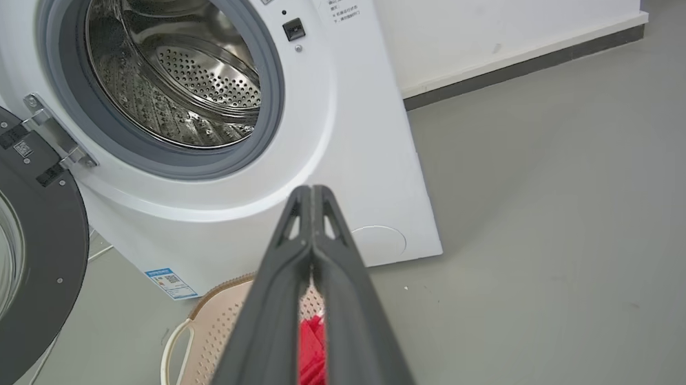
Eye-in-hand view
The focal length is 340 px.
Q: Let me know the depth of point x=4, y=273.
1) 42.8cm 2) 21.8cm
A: 1)
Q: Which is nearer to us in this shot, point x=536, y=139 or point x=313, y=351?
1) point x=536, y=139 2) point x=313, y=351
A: 2)
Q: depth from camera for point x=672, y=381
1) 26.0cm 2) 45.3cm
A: 2)
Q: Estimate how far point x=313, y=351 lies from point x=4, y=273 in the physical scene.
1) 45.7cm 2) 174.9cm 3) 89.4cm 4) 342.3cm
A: 1)
